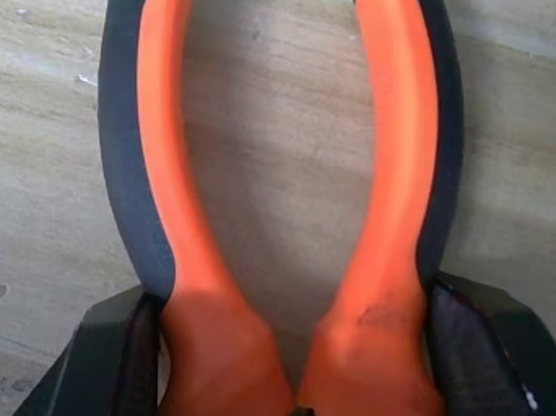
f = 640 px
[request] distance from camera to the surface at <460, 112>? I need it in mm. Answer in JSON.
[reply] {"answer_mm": 102}
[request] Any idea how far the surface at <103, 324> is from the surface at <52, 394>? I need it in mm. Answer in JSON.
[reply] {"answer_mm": 12}
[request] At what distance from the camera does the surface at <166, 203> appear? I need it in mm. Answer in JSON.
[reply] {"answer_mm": 90}
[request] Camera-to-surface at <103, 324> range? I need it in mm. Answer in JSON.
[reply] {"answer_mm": 79}
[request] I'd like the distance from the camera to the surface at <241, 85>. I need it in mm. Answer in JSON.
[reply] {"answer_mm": 118}
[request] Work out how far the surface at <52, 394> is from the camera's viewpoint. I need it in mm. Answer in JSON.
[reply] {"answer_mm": 69}
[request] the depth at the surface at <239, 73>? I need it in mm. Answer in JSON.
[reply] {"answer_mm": 119}
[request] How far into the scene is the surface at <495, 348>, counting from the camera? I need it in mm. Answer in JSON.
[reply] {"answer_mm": 77}
